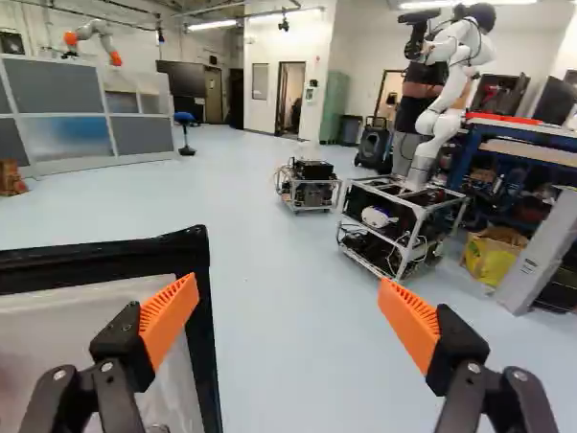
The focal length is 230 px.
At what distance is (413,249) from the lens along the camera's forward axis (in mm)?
1252

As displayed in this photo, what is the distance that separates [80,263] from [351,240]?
1.576 meters

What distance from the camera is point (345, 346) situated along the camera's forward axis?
0.990 meters

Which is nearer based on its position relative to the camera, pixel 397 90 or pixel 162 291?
pixel 162 291

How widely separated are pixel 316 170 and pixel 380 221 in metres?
0.977

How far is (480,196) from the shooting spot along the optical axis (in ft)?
6.279

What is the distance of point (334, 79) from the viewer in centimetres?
650.6

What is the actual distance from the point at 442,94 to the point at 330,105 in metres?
5.970

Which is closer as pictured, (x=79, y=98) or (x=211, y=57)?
(x=79, y=98)

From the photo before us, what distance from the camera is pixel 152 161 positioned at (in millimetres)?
3508

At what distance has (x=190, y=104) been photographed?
7877mm

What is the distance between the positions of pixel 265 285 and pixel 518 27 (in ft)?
24.738

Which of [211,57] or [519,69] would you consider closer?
[519,69]

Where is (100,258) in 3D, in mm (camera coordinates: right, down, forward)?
(-161, 36, 194)

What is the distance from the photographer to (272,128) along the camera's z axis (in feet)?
25.414

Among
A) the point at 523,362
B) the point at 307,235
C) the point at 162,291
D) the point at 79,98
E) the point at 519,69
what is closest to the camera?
the point at 162,291

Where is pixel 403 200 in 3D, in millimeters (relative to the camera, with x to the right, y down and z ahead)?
(610, -82, 1207)

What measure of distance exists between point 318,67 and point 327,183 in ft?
18.432

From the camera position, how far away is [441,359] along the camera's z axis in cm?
10.6

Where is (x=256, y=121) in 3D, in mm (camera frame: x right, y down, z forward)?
(-1085, -3222, 7976)

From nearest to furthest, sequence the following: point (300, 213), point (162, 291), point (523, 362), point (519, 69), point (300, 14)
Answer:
point (162, 291) → point (523, 362) → point (300, 213) → point (519, 69) → point (300, 14)

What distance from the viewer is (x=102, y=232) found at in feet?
5.412

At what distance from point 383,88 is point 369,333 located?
7.277 meters
